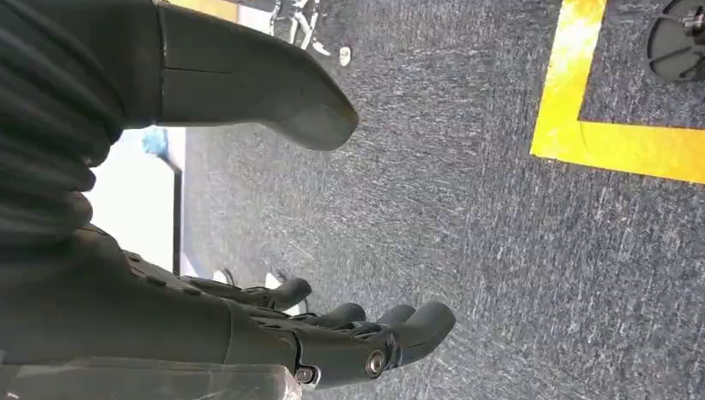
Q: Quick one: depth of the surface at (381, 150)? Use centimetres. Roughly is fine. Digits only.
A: 86
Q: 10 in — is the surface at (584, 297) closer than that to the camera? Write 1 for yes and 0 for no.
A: 0
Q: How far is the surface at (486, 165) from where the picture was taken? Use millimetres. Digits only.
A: 646
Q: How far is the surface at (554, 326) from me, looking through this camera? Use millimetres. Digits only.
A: 568
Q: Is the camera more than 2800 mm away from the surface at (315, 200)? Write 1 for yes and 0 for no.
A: 0
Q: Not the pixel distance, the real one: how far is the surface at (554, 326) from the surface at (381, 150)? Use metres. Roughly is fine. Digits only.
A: 0.49
